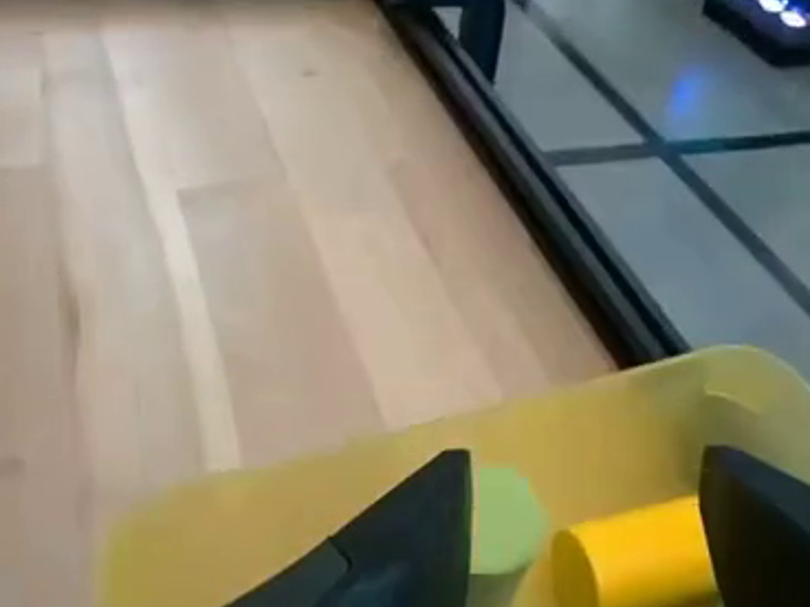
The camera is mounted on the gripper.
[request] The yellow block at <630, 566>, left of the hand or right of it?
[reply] right
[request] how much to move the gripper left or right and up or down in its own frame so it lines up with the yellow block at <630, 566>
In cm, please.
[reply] right by 2.3 centimetres / down by 6.9 centimetres
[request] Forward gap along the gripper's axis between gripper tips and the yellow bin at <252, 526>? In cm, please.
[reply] 4.7 centimetres
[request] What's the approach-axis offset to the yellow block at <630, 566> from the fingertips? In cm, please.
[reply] 7.9 centimetres
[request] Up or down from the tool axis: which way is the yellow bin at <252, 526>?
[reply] down
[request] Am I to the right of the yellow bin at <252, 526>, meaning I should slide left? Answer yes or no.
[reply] yes
